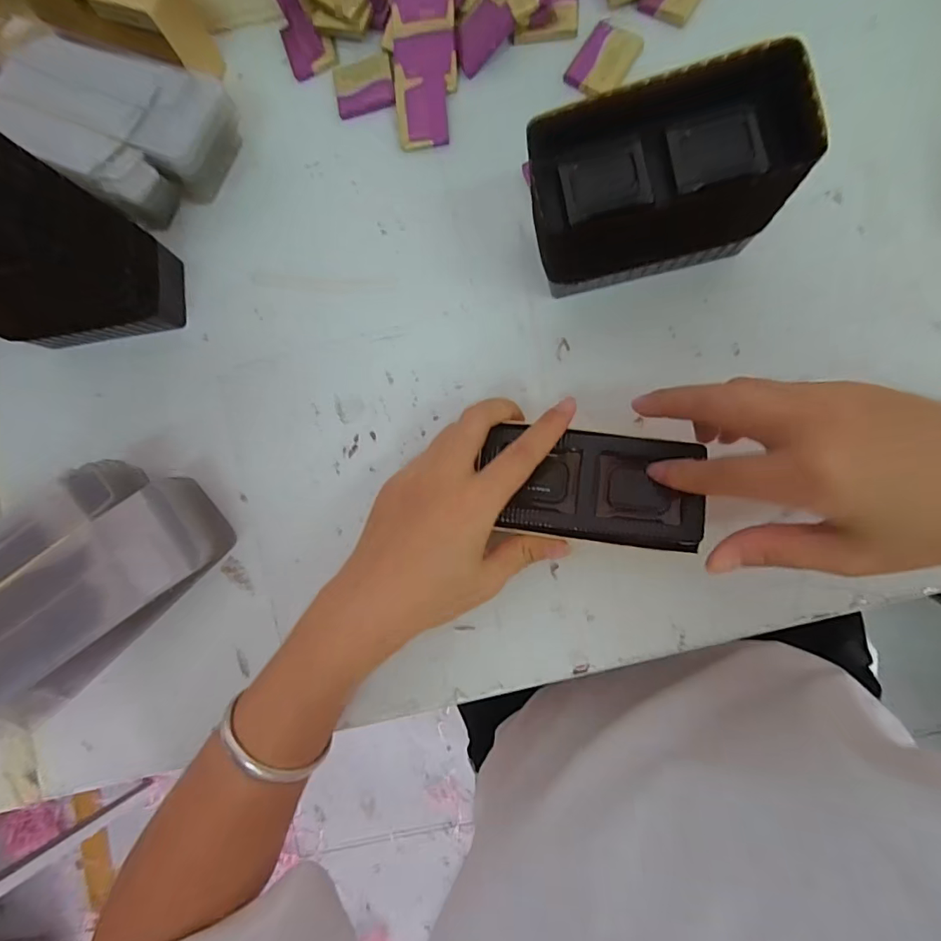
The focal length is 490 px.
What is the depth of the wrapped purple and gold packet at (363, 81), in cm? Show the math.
Endpoints: (335, 92), (392, 78)
Actual size ≈ 3.9 cm
Apparent size = √((392 − 335)² + (92 − 78)²) = 59 px
Depth = focal length × actual size ÷ apparent size = 490 × 3.9 ÷ 59 = 32.4 cm
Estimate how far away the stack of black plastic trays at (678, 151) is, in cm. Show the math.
Endpoints: (533, 215), (826, 124)
Actual size ≈ 15.5 cm
Apparent size = √((826 − 533)² + (215 − 124)²) = 307 px
Depth = focal length × actual size ÷ apparent size = 490 × 15.5 ÷ 307 = 24.7 cm
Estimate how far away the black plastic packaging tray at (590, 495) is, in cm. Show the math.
Endpoints: (477, 468), (698, 495)
Actual size ≈ 11.3 cm
Apparent size = √((698 − 477)² + (495 − 468)²) = 223 px
Depth = focal length × actual size ÷ apparent size = 490 × 11.3 ÷ 223 = 24.8 cm
